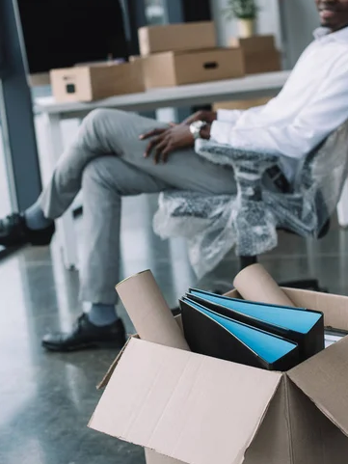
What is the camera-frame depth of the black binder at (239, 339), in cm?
140.7
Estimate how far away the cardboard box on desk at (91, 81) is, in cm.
347.3
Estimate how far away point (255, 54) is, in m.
4.414
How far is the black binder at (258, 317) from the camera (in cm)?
143.7
